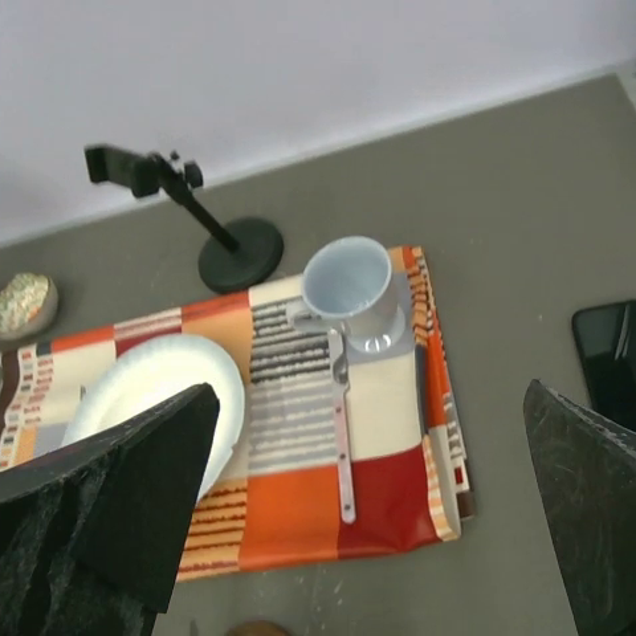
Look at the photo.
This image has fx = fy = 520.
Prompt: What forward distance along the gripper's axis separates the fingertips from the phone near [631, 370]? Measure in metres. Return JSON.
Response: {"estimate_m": 0.17}

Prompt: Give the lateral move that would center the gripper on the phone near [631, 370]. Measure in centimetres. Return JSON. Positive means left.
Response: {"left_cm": -22}

